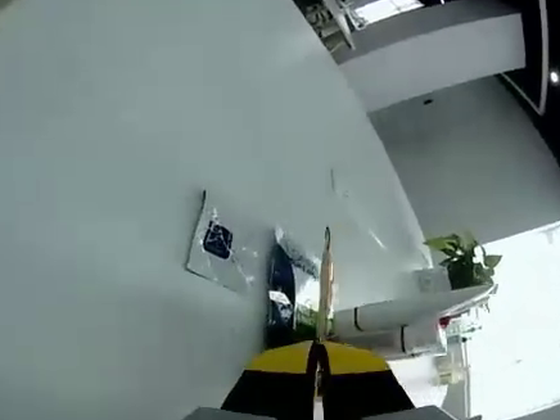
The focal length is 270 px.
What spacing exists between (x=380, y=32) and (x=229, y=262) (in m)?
2.808

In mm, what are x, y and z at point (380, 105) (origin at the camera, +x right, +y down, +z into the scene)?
(1026, -1102, 2552)

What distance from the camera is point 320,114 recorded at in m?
0.472

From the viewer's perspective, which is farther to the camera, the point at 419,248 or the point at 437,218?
the point at 437,218

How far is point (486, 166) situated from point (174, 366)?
3.041 meters

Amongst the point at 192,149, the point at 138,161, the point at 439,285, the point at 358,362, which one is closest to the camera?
the point at 358,362

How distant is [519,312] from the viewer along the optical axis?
1.500m

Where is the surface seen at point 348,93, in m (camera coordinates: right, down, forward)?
(0.209, -0.374, 0.787)

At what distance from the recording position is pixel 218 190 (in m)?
0.209

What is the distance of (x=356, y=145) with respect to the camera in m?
0.630

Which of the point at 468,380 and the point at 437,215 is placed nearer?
the point at 468,380

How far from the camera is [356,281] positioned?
1.269 ft

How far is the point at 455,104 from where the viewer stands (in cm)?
266.6

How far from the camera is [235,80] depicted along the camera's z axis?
0.272 metres

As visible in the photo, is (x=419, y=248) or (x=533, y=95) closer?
(x=419, y=248)

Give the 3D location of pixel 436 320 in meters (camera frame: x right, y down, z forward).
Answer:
(0.150, 0.109, 0.218)

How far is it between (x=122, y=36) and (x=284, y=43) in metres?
0.366

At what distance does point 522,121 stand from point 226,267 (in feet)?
11.499

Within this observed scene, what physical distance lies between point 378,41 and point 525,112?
2.004 metres

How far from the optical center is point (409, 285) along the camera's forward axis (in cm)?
74.1

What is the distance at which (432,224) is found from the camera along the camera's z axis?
233.5 cm

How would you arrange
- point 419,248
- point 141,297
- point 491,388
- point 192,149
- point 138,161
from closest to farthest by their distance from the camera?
point 141,297
point 138,161
point 192,149
point 419,248
point 491,388

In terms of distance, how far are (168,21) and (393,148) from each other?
3154 millimetres
